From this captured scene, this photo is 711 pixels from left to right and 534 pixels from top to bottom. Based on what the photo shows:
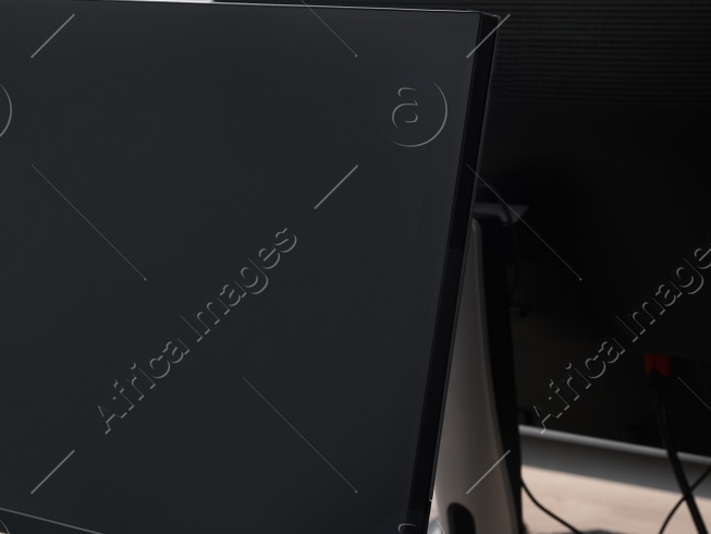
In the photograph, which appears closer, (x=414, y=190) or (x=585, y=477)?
(x=414, y=190)

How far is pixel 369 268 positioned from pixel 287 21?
0.50 ft

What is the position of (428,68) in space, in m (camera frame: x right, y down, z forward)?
(0.04, -0.10, 0.80)

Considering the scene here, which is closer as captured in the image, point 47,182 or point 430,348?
point 430,348

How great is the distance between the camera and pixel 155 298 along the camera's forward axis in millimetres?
881

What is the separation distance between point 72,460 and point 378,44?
0.31 meters

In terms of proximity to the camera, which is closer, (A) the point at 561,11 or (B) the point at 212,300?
(B) the point at 212,300

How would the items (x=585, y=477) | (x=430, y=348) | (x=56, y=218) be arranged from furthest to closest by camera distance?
(x=585, y=477)
(x=56, y=218)
(x=430, y=348)

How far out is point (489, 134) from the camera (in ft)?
3.90

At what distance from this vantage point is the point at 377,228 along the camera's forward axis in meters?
0.81

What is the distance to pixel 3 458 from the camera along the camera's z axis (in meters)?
0.92

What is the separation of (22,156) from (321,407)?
0.27m

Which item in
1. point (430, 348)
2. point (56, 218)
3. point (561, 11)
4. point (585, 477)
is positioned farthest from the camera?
point (585, 477)

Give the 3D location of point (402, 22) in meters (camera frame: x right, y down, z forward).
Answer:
(0.02, -0.13, 0.81)

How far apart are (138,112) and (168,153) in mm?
35

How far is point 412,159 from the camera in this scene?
0.80 metres

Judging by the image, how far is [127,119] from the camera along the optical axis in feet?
2.97

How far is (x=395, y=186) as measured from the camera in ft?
2.65

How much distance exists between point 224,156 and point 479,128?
16 cm

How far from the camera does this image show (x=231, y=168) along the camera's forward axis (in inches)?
34.2

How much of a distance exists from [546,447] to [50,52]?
195 cm

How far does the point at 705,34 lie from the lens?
108 cm

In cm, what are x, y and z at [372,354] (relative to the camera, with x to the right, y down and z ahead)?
(1, 5, 81)
